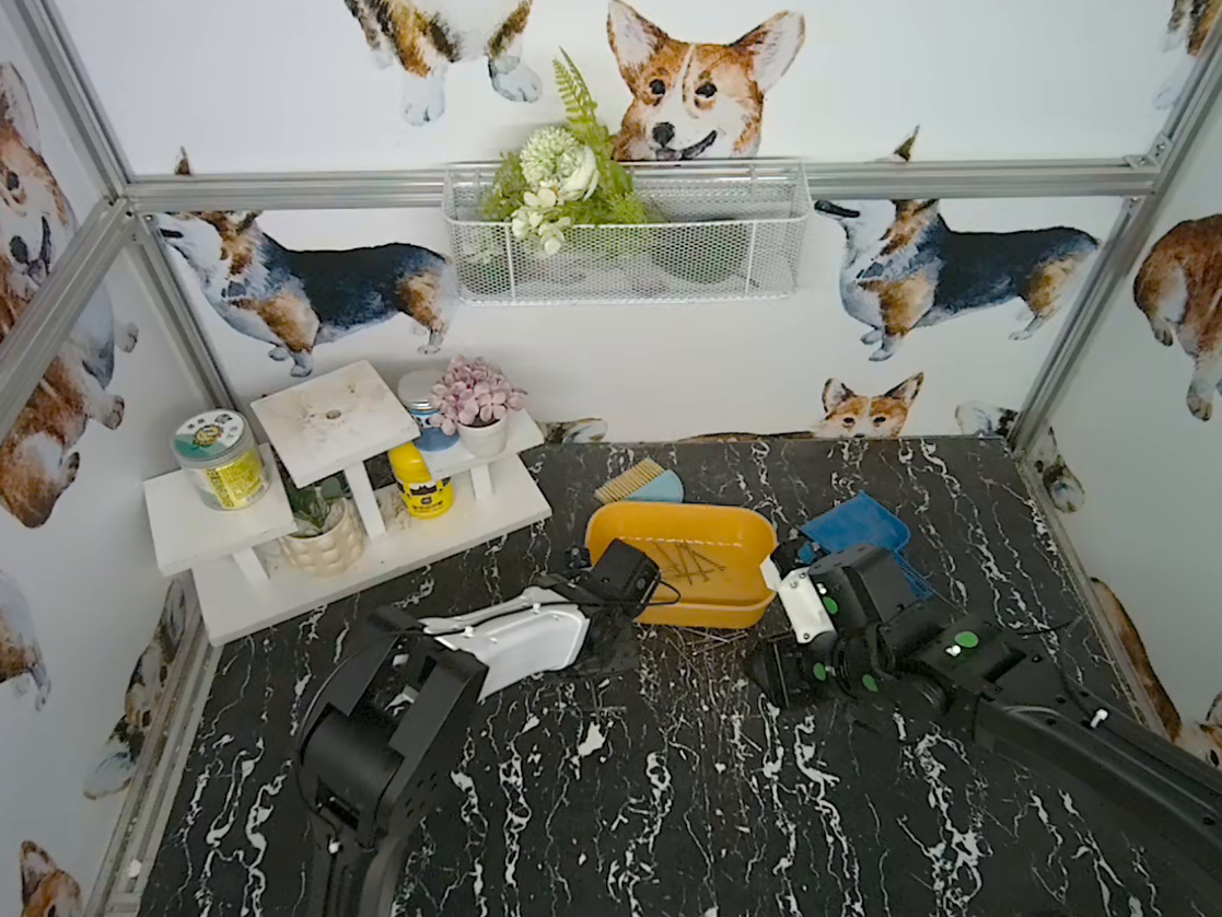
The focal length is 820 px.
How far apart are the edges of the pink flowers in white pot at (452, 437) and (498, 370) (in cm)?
9.5
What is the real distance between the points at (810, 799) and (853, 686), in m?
0.282
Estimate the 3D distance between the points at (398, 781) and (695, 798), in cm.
46.3
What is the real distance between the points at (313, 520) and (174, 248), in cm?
37.1
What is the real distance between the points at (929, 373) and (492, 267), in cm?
67.4
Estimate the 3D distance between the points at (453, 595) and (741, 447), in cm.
49.0
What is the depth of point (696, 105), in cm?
90.0
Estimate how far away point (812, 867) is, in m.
0.850
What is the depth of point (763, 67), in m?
0.876
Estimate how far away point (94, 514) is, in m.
0.945
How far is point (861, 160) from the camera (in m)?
0.963
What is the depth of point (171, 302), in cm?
102.9
